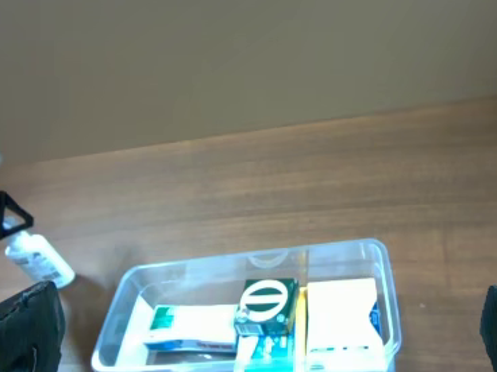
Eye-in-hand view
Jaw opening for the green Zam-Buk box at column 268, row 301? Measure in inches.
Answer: 2.6 inches
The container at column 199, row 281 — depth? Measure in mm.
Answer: 540 millimeters
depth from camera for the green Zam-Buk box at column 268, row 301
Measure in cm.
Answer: 49.5 centimeters
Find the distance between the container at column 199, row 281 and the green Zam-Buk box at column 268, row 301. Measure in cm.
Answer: 9.8 centimeters
